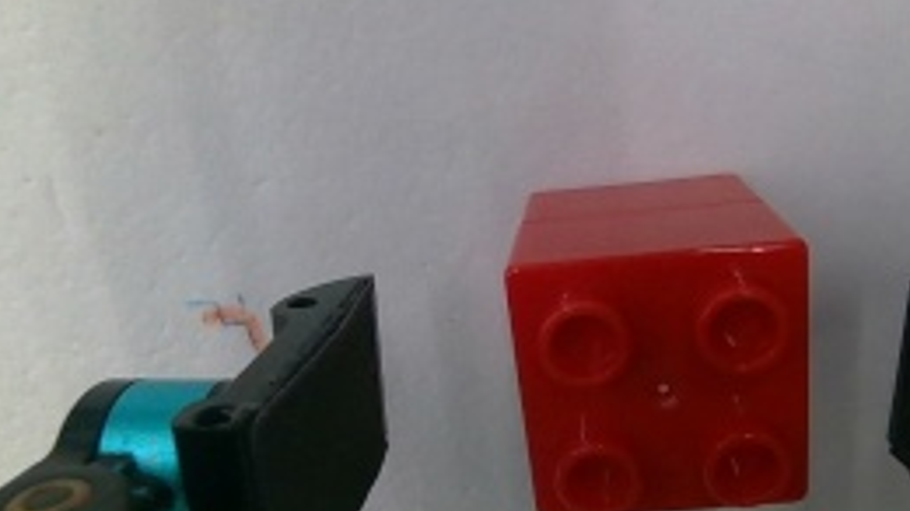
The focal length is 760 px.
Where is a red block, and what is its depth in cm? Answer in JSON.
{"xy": [659, 267], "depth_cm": 7.6}
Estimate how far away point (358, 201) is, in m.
0.115
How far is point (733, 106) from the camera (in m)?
0.112
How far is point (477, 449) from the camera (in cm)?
12.8
